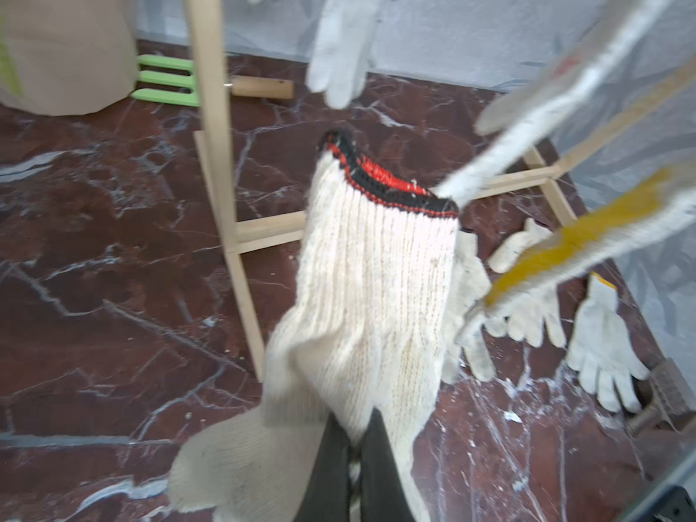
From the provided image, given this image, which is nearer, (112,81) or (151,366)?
(151,366)

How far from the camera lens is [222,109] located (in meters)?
0.161

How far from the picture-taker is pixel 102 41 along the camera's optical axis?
10.99 inches

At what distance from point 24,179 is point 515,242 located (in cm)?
62.0

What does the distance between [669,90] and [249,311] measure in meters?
0.614

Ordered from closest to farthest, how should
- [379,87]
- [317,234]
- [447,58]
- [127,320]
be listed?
1. [317,234]
2. [127,320]
3. [379,87]
4. [447,58]

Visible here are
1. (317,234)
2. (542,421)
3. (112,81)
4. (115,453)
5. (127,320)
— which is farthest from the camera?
(542,421)

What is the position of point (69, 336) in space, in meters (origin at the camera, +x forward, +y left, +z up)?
(0.258, 0.238, -0.060)

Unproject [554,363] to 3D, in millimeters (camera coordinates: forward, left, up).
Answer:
(428, -309, -144)

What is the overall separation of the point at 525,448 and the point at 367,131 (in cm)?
47.1

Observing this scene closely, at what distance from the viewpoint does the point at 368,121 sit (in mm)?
475

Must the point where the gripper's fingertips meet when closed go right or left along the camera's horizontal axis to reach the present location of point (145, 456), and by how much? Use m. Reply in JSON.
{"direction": "left", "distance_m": 0.170}

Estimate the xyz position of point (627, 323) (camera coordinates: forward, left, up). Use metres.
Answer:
(0.521, -0.513, -0.108)

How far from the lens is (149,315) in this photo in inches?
11.13

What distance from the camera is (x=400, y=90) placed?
1.744 feet

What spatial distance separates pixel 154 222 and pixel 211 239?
5.7 centimetres

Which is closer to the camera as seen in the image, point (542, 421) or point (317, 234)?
point (317, 234)

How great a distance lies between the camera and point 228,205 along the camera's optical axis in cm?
23.6

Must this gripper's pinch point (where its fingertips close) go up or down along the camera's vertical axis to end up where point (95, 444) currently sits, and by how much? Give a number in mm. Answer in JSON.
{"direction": "down", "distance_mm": 87}

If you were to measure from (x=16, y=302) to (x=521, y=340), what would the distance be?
56.2 cm

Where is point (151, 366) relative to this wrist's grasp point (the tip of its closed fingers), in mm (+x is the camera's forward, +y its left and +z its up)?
(174, 179, -39)

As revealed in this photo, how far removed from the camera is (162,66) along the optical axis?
377 millimetres

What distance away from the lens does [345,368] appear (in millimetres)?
86

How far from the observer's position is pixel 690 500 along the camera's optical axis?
410 mm

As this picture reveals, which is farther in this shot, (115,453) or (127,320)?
(127,320)

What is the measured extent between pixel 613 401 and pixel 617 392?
0.103ft

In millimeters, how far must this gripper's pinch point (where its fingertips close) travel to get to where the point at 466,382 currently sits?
324
